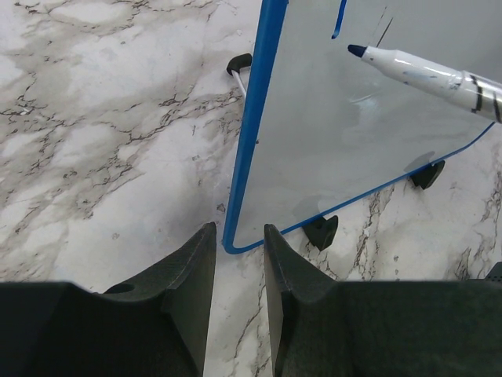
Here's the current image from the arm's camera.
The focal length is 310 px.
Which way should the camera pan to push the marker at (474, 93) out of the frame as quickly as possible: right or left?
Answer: Left.
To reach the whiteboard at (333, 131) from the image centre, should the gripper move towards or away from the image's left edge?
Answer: Away from.
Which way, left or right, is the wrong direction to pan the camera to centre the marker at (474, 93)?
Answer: Left.
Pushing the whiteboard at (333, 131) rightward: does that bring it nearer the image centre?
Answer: No.
